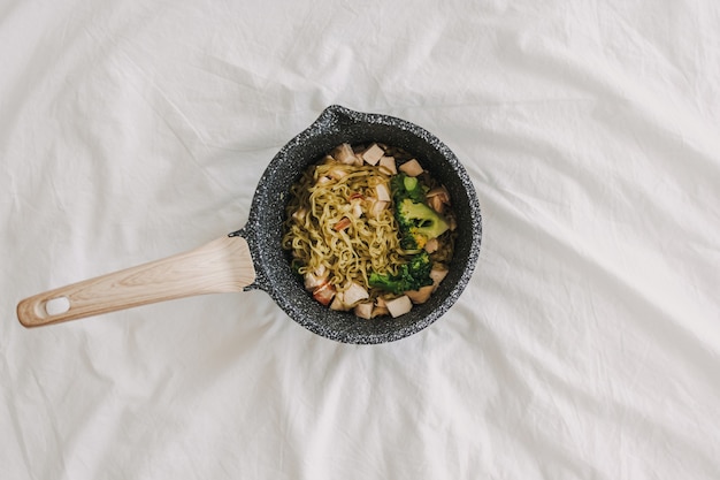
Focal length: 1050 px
Not the pixel distance, the real one: how far is the wooden handle at (146,284) from the vegetable piece at (405,275)? Reply in plain English. Answer: That's roughly 20.6 cm.
To pick up the food in pan at (368,230), how wide is it across? Reply in plain English. Answer: Somewhere near 13.7 cm.
depth from camera for the green broccoli at (414,213)
Reply in plain English. Answer: The camera is 82.6 cm from the green broccoli at (414,213).
In person, which is bigger, the green broccoli at (414,213) or the speckled pan at (266,251)? Reply in plain English. Answer: the speckled pan
What length does the vegetable piece at (405,275) have? Reply in plain English. Answer: Maybe 5.1 cm.
What's the z-distance of the wooden handle at (146,284) from the camera? Reply in plain English. Answer: The wooden handle at (146,284) sits about 74.6 cm away.
